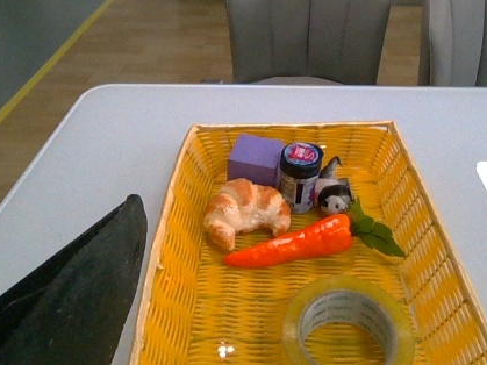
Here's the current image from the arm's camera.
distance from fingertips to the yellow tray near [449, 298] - 37.0 cm.
